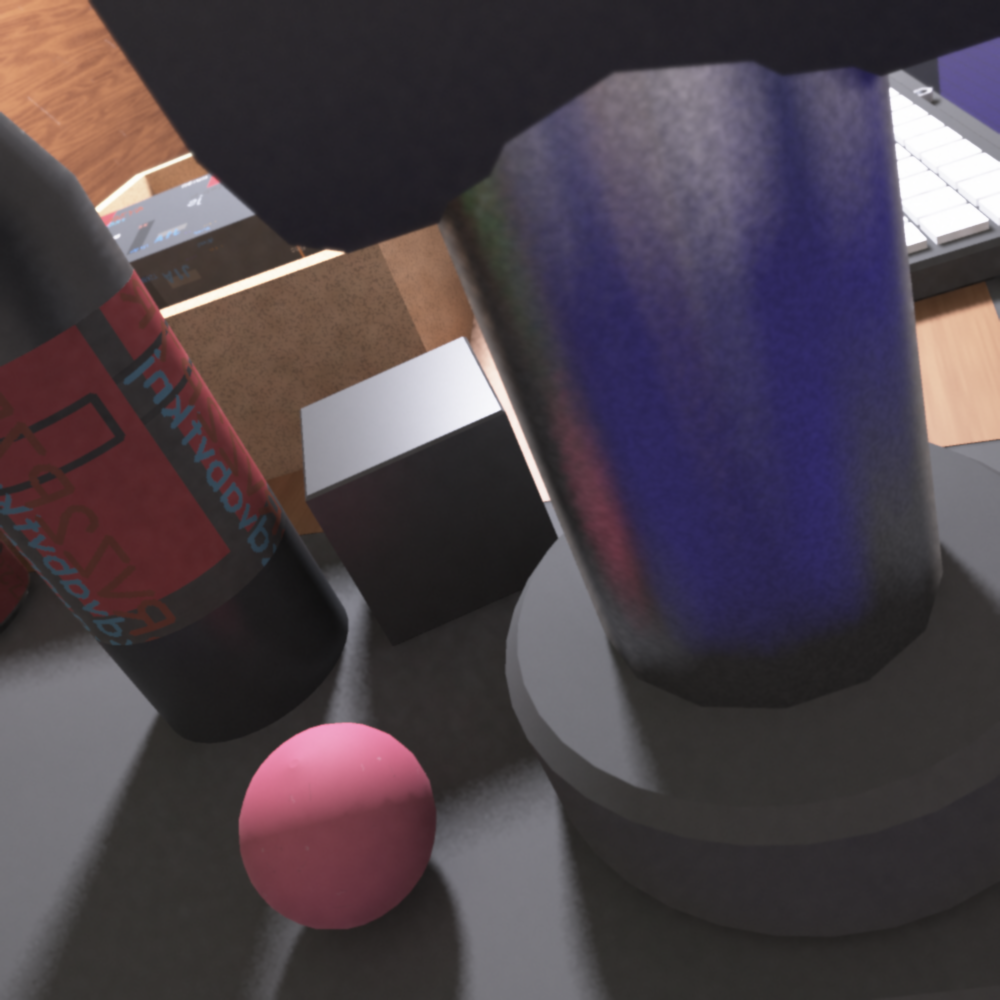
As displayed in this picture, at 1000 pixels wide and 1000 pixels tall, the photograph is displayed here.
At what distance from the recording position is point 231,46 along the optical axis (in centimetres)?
8.9

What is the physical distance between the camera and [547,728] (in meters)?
0.164

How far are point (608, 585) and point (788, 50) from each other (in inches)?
3.32

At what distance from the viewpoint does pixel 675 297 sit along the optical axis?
108 millimetres

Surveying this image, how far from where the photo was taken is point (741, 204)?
0.336 ft

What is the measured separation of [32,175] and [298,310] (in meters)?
0.138

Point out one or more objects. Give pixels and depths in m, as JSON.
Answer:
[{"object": "ball", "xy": [337, 826], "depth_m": 0.165}]

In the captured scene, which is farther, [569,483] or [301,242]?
[569,483]

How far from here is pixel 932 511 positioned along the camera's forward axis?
150 millimetres

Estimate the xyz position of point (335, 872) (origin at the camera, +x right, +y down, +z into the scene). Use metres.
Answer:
(-0.030, 0.068, 0.164)

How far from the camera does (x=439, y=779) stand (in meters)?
0.209

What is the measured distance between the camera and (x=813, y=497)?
126 mm

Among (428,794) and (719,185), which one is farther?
(428,794)

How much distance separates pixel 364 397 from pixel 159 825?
4.95 inches

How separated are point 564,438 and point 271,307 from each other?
217mm

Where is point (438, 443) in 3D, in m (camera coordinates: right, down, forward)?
(-0.015, -0.014, 0.223)

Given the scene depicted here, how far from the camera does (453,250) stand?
0.128 meters
